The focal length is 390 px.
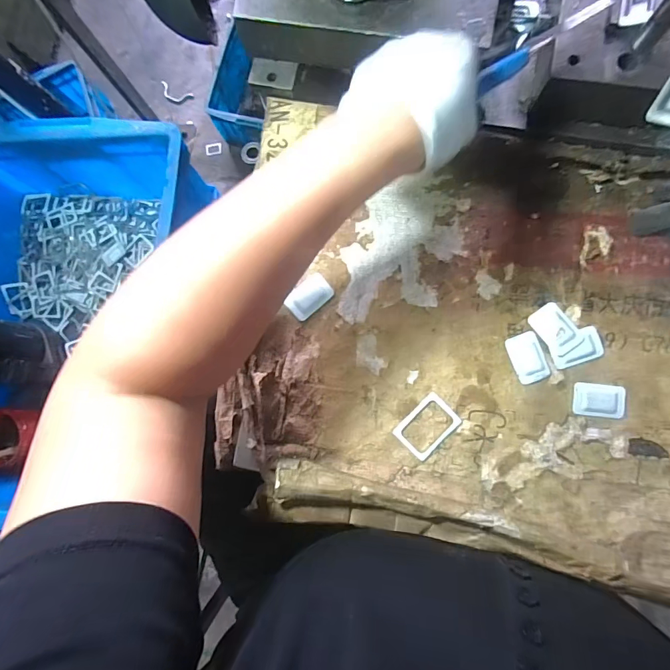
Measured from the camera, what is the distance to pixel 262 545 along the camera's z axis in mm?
467

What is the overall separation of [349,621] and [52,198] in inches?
28.89

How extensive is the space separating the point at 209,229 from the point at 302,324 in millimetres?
146

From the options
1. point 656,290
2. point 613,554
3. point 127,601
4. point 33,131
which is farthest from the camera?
point 33,131

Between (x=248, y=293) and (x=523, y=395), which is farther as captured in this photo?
(x=523, y=395)

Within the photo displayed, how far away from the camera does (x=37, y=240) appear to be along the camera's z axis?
24.70 inches

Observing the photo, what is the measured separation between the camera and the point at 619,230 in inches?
12.95

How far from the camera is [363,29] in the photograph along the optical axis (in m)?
0.302

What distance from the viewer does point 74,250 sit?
62.9cm

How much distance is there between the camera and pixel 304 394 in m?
0.340

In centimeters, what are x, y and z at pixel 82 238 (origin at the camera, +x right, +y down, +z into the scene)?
(-40.3, -15.4, 62.7)

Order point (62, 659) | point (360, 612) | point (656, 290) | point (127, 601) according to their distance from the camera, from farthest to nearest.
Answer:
point (656, 290) > point (360, 612) > point (127, 601) > point (62, 659)

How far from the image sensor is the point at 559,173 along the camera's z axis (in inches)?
13.33

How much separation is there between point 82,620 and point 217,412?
215 millimetres

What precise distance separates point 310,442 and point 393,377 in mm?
89

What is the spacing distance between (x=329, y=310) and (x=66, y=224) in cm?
53.2

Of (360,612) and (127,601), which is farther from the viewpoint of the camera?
(360,612)

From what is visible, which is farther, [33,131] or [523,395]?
[33,131]

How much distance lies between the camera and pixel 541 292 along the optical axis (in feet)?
1.084

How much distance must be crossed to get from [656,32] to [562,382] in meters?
0.246

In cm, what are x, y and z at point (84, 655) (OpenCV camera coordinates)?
(-8.8, 11.3, 13.8)

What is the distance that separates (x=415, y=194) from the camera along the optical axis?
0.351 m

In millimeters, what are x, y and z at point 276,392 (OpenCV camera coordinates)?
(-50, 49, 336)
